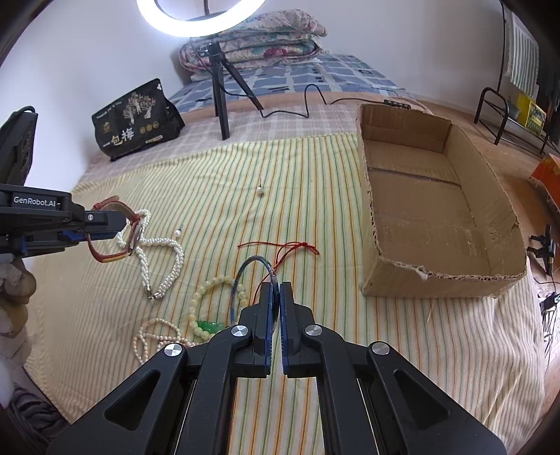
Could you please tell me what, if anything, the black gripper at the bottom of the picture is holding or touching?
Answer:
The gripper's jaws appear to be at a dark, curved band standing up from the bed, though it isn't clear whether they have a firm hold on it.
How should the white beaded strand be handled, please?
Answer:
Lift it gently and avoid pulling hard on it, so that the string doesn't snap or tangle.
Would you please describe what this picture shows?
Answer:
A robot's black gripper reaches over a striped cloth scattered with beaded jewellery and a red cord, with an open cardboard box on the right, a black printed bag on the left, another gripper at the left edge holding a brownish-red ring-shaped item, and a lit ring light on a tripod at the back.
Which object, the open cardboard box seen at column 427, row 214 or the tripod seen at column 222, row 111, has more distance to the camera? Answer in JSON.
Answer:
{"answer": "tripod"}
